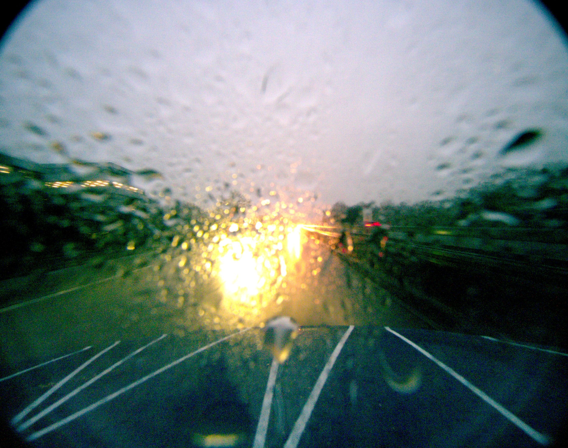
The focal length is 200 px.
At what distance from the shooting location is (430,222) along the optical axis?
36.6 m

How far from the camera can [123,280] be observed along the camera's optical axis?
6572 mm

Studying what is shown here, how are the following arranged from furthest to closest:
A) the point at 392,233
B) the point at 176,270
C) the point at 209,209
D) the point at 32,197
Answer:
the point at 209,209 > the point at 32,197 > the point at 176,270 > the point at 392,233

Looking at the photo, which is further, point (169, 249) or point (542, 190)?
point (542, 190)

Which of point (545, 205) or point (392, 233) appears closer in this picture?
point (392, 233)

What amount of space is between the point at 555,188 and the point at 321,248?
54.8 m

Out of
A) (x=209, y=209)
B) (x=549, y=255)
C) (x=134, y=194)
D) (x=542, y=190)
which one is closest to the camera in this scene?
(x=549, y=255)

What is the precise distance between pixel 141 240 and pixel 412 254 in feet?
146

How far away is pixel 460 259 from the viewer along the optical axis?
184 inches

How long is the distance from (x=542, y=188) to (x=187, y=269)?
6467cm

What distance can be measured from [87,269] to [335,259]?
10728 mm

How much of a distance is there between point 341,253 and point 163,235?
46.3 meters

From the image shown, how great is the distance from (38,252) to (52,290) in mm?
26301

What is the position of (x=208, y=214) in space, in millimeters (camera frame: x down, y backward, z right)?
(-4211, -70286, -27022)

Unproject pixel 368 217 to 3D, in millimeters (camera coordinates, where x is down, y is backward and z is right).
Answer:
(-2242, -51747, 21583)

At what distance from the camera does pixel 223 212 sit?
40891 millimetres

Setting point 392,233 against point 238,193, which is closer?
point 392,233

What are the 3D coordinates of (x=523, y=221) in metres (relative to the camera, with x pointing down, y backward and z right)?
(-0.44, -19.45, 23.26)

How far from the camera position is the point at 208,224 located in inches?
2842

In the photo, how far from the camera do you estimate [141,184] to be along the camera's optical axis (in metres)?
63.4

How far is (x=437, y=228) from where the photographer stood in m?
30.5

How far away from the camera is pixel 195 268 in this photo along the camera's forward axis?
8016 millimetres

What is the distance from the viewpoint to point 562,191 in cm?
3677
